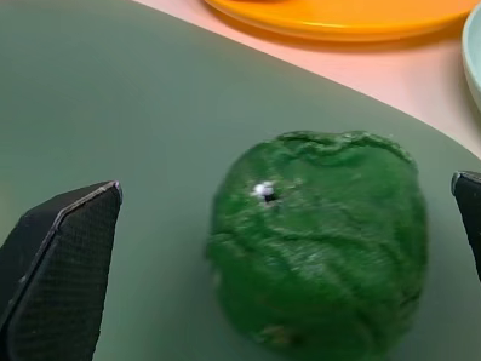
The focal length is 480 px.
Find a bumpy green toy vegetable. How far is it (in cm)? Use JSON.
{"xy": [318, 248], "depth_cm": 9.8}
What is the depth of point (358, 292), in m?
0.096
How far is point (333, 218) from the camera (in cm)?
10.1
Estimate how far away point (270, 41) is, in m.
0.247
